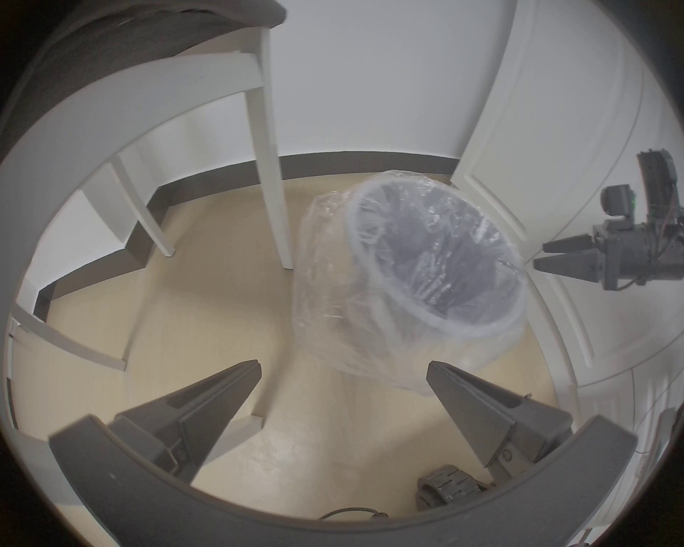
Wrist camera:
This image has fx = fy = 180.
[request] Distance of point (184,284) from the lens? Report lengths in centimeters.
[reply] I'd estimate 37.2 cm.
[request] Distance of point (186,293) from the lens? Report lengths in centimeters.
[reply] I'd estimate 36.1 cm.
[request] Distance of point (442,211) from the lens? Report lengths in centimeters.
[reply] I'd estimate 27.3 cm.
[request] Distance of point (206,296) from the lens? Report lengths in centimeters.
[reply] I'd estimate 36.5 cm.
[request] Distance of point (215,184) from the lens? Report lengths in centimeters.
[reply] I'd estimate 53.7 cm.
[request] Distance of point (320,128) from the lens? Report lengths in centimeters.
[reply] I'd estimate 50.8 cm.
